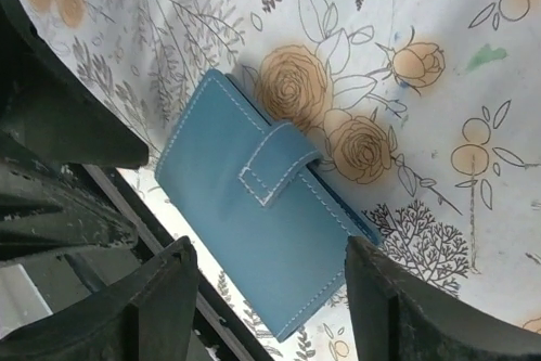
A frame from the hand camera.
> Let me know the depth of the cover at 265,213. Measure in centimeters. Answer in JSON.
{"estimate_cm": 19.5}
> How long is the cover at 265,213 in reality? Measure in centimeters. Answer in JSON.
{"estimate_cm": 10.5}
